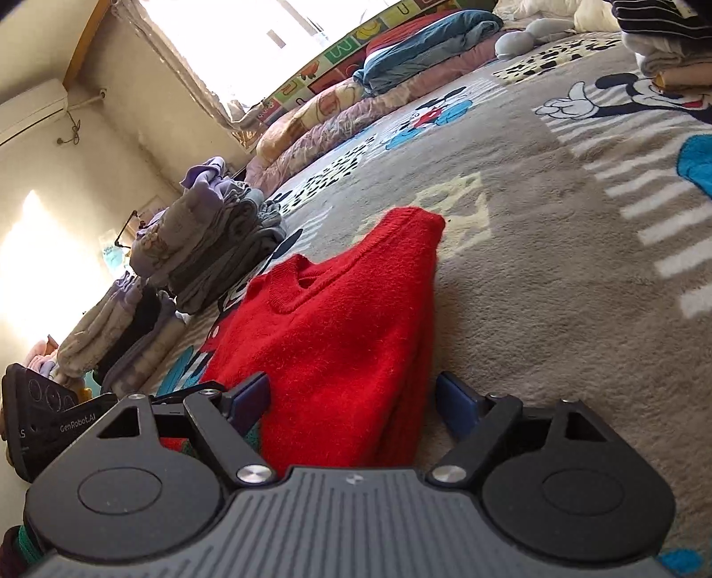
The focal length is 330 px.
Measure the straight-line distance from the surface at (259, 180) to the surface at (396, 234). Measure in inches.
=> Roughly 54.8 inches.
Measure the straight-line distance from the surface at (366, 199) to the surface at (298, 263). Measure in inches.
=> Roughly 6.4 inches.
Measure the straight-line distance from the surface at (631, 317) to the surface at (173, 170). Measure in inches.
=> Roughly 100.3 inches.
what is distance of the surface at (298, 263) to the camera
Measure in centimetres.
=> Roughly 27.6 centimetres.
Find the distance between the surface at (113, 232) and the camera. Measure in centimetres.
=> Roughly 157.8 centimetres.
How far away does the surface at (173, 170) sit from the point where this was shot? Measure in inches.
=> Roughly 79.2 inches.
